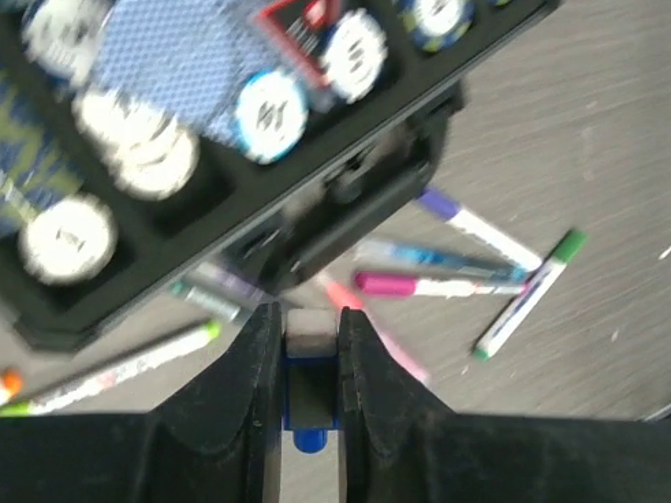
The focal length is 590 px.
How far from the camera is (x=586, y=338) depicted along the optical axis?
0.482m

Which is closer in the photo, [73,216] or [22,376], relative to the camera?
[73,216]

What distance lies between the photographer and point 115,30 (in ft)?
0.717

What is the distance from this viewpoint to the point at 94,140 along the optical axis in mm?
239

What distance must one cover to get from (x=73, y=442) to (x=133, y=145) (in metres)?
0.236

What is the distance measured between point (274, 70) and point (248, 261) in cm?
9.8

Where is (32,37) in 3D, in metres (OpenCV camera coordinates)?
(-0.115, -0.081, 0.217)

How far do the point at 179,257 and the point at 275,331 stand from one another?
0.501ft

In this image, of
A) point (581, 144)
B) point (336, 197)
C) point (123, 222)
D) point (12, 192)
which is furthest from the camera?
point (581, 144)

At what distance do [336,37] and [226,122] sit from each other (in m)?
0.066

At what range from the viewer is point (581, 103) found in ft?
1.397

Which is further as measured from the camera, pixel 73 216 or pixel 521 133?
pixel 521 133

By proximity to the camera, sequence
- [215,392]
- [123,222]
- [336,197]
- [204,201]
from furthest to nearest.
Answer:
[336,197], [204,201], [123,222], [215,392]

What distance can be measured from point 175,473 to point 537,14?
1.107ft

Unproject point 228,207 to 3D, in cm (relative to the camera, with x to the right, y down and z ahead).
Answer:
(-4.8, -2.0, 26.4)

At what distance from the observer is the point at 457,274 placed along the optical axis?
0.400 metres

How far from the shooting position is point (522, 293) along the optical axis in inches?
17.00

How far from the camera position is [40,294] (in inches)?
9.40

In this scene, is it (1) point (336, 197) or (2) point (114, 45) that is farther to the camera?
(1) point (336, 197)

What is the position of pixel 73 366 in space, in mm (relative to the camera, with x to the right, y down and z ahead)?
(-134, 59, 297)

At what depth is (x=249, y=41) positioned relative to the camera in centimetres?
24.7

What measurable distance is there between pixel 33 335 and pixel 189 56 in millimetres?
130

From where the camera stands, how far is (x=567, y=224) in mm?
445
